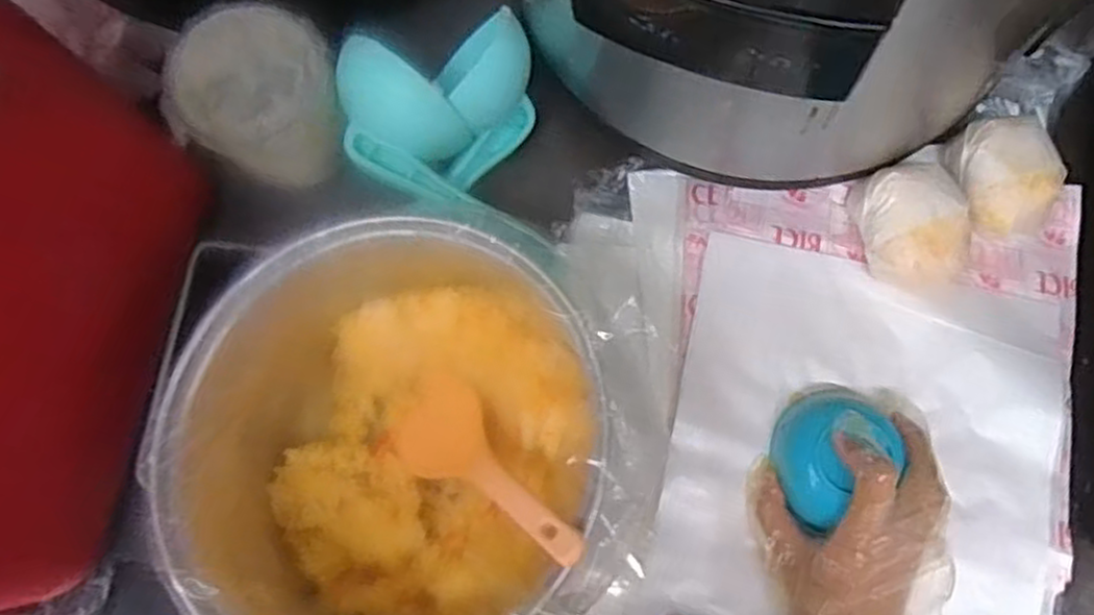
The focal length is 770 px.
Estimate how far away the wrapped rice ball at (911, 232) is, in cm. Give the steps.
Edges: (912, 158), (912, 290)
Actual size ≈ 8.7 cm
Size in pixels = 290 − 158 = 132 px
Distance = focal length × actual size / size in pixels = 770 × 8.7 / 132 = 50.7 cm
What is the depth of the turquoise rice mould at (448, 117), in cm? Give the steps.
Edges: (338, 104), (534, 105)
Actual size ≈ 13.3 cm
Size in pixels = √((534 − 338)² + (105 − 104)²) = 196 px
Distance = focal length × actual size / size in pixels = 770 × 13.3 / 196 = 52.2 cm
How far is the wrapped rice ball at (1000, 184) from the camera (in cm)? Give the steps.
Edges: (1007, 116), (1007, 239)
Actual size ≈ 8.4 cm
Size in pixels = 239 − 116 = 123 px
Distance = focal length × actual size / size in pixels = 770 × 8.4 / 123 = 52.6 cm
